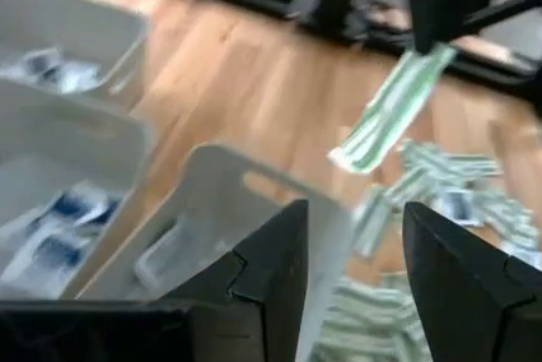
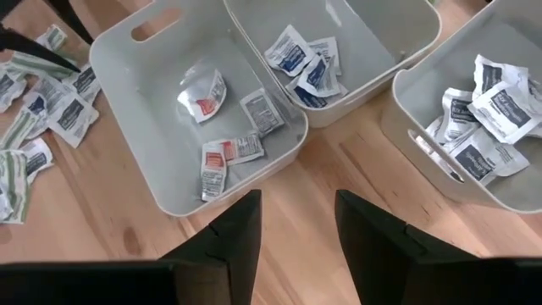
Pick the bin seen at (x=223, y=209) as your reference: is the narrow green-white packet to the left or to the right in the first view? Right
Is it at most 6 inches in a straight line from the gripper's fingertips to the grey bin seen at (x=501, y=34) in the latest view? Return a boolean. False
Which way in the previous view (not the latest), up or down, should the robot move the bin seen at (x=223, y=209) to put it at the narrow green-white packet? Up
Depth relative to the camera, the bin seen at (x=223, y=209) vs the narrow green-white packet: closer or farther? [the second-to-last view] Farther
